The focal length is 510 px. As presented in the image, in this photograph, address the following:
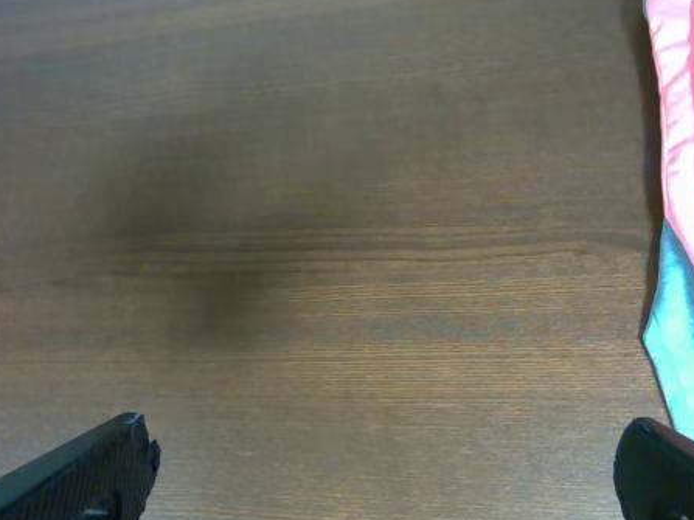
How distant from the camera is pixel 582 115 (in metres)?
0.389

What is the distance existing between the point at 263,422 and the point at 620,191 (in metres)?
0.308

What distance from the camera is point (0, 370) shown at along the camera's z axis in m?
0.422

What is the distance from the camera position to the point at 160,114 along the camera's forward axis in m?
0.494

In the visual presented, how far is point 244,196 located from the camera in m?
0.434

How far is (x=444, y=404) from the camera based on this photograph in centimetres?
33.2

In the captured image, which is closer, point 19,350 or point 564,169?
point 564,169

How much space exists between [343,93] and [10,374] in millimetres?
360

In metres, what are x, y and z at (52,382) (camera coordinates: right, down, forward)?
(-0.228, 0.095, 0.407)

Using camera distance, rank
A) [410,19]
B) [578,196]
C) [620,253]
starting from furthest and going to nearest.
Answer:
1. [410,19]
2. [578,196]
3. [620,253]

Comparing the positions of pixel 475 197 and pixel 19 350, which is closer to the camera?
pixel 475 197

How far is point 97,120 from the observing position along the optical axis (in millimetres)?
510

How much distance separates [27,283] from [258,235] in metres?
0.209

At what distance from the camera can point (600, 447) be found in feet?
0.986

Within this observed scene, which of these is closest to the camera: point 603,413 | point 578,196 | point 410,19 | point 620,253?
point 603,413

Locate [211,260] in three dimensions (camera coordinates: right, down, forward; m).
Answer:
(-0.108, 0.000, 0.416)

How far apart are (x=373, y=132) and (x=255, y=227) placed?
12.7 cm

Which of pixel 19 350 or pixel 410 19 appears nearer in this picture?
pixel 19 350

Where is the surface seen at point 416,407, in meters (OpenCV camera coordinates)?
(0.047, 0.099, 0.336)

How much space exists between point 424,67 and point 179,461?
14.70 inches

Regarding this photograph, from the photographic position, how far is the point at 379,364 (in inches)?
13.88

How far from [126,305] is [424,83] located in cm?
31.2

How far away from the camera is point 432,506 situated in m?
0.311
